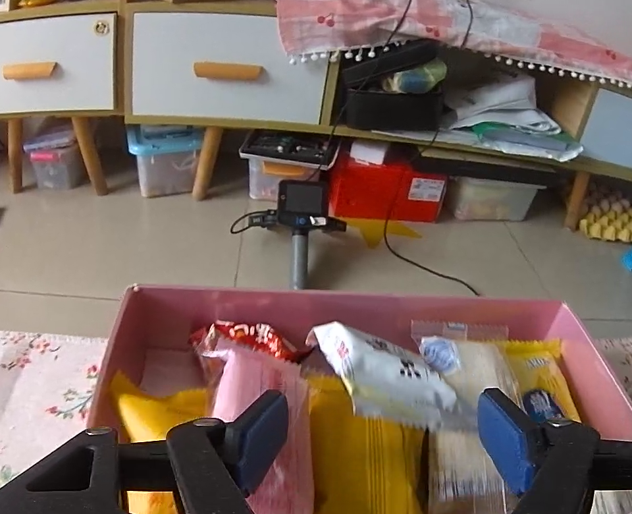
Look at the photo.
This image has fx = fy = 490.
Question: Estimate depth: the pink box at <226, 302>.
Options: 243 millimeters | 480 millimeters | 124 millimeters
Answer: 243 millimeters

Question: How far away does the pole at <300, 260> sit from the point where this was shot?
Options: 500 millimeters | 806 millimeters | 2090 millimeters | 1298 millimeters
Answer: 806 millimeters

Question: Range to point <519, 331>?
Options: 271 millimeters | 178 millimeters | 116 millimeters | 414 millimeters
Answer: 271 millimeters

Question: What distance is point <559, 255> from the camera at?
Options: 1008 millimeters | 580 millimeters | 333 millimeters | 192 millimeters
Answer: 1008 millimeters

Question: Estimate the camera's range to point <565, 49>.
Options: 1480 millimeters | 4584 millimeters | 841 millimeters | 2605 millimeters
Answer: 841 millimeters

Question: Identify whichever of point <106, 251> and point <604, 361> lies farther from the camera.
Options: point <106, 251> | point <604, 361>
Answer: point <106, 251>

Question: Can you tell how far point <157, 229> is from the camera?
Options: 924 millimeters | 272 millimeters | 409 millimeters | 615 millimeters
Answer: 924 millimeters

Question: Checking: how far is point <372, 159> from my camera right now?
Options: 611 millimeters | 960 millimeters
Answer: 960 millimeters

